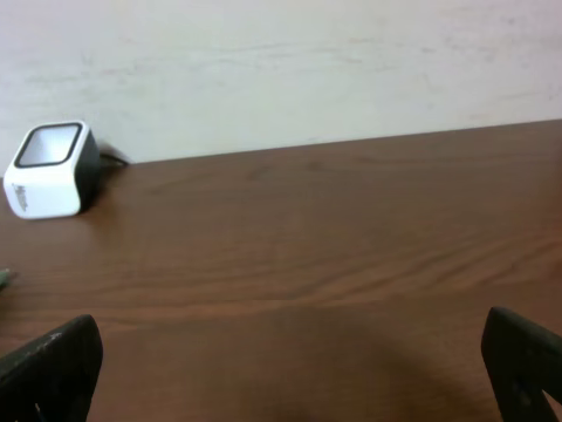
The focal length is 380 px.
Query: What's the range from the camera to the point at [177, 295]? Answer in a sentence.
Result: Relative to the camera, the point at [177, 295] sits at a depth of 34.4cm.
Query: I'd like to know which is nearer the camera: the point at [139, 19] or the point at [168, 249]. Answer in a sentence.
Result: Of the point at [139, 19] and the point at [168, 249], the one in front from the camera's view is the point at [168, 249].
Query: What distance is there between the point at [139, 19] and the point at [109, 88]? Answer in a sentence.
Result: A string stretched from the point at [139, 19] to the point at [109, 88] would measure 10.7cm.
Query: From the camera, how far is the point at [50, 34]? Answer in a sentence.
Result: The picture puts the point at [50, 34] at a depth of 50.1cm.
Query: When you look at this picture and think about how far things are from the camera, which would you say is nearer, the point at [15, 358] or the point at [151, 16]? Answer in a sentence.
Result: Of the point at [15, 358] and the point at [151, 16], nearest the camera position is the point at [15, 358].
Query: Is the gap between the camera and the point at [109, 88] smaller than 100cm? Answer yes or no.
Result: yes
